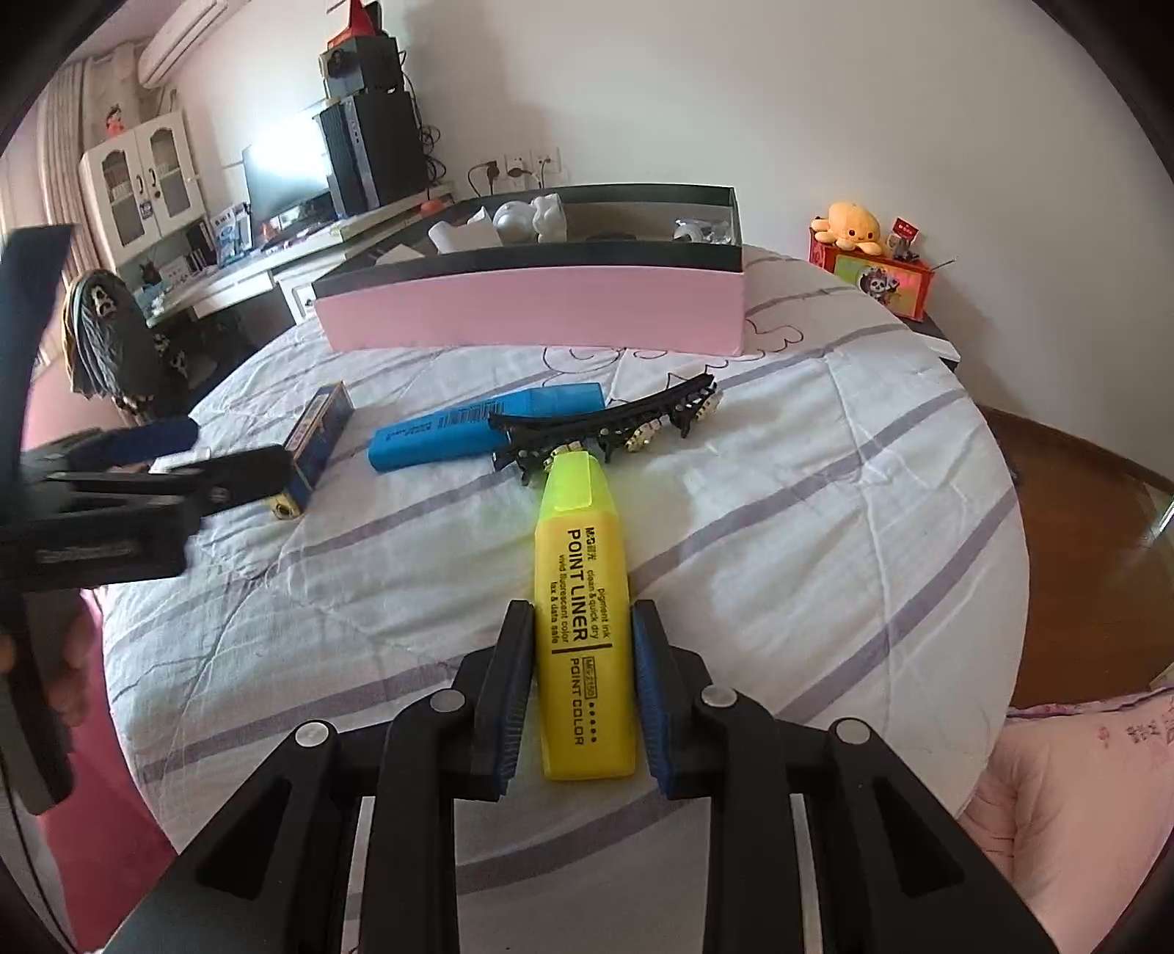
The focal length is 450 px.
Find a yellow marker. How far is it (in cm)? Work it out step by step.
Position in the image: (580, 574)
Opposite edges: (535, 617), (629, 612)
Size in pixels = √((629 - 535)² + (617 - 612)²) = 94 px
Real size ≈ 2.3 cm
Depth = focal length × real size / size in pixels = 450 × 2.3 / 94 = 11.0 cm
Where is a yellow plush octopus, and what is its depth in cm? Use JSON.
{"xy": [850, 223], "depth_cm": 80.8}
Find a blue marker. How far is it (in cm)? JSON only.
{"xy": [454, 432], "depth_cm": 17.6}
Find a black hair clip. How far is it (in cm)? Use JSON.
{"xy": [625, 425], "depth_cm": 16.6}
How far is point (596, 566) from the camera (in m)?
0.117
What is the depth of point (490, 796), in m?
0.064
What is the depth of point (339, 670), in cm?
11.8
